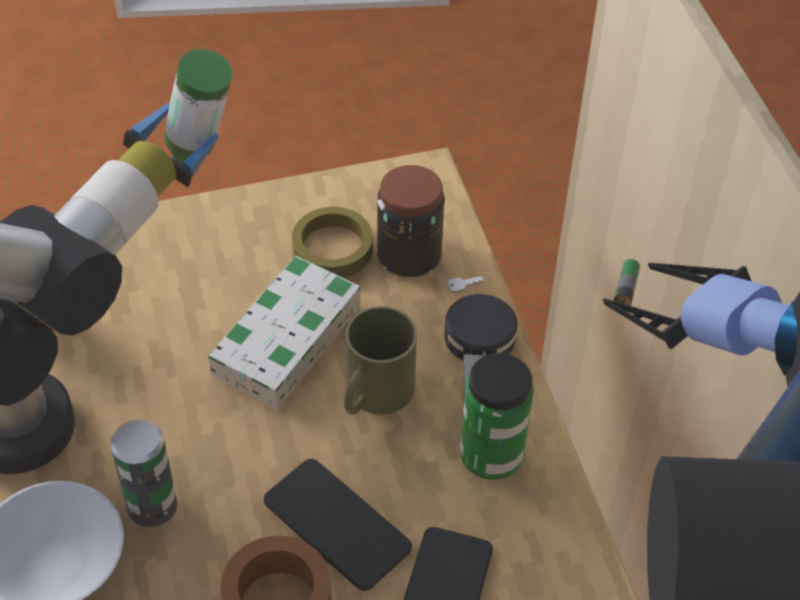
Query: Estimate how far from the lens the jar at pixel column 410, row 220 is. (Unit: feet) Digits only.
Result: 5.3
Query: Nearer to camera: point column 241, row 584, or the key at pixel column 461, row 283?
Result: point column 241, row 584
Query: Quick check: how far is point column 229, row 386 from the key at pixel column 461, row 283 in feet? Digits only.
Result: 1.0
Query: If I drew a straight line from the can at pixel column 480, row 326 to point column 400, row 557, how long would it be in feet? Digits only.
Result: 1.0
Query: In this picture, how far from the camera is the can at pixel column 480, row 326 in feet? Digits only.
Result: 5.3
Query: Find the depth of point column 547, row 156. (Unit: feet) Digits only.
Result: 9.4
Query: Distance of point column 254, row 319 from the lens in feet? Digits only.
Result: 5.3
